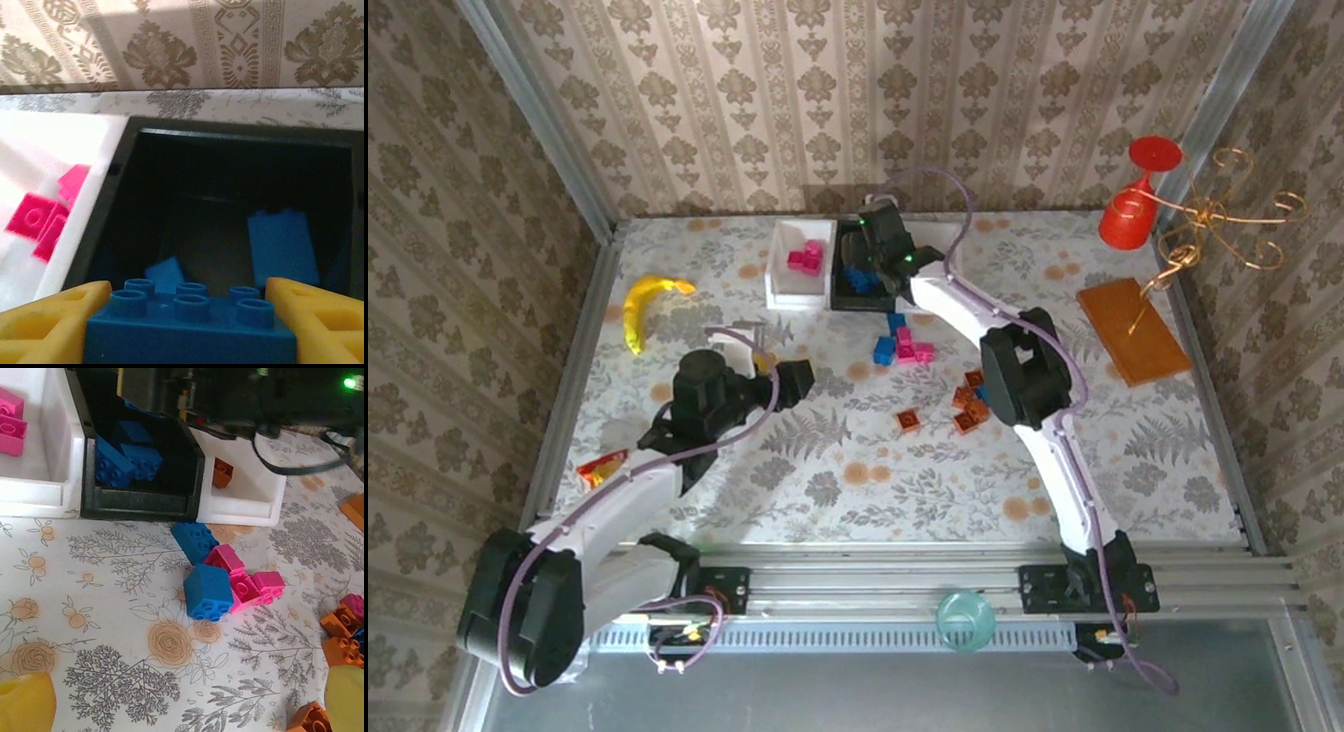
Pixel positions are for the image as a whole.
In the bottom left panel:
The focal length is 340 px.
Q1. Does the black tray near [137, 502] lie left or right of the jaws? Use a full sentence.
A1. The side of the gripper that the black tray near [137, 502] is on is the left.

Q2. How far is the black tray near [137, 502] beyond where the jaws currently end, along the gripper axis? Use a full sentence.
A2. For the fingertips to be even with the black tray near [137, 502], the arm must advance 239 mm.

